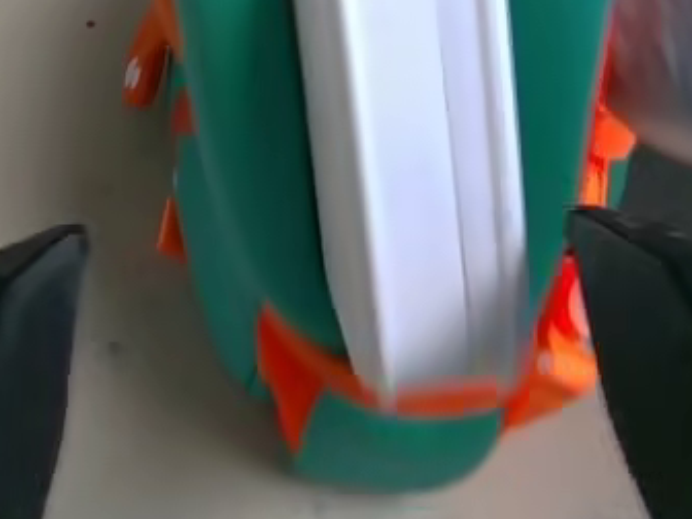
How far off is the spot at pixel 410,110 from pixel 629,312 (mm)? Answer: 44
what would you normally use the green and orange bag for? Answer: it's for carrying and storing your things.
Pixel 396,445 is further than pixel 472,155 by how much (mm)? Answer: 107
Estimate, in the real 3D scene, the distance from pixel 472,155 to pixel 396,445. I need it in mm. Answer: 128
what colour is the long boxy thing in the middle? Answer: it's white.
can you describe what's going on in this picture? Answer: a green bag with orange trim is on a pale surface, with a long white boxy object against the middle of it. dark gripper fingers show at the left and right edges, and the view is a bit blurry.
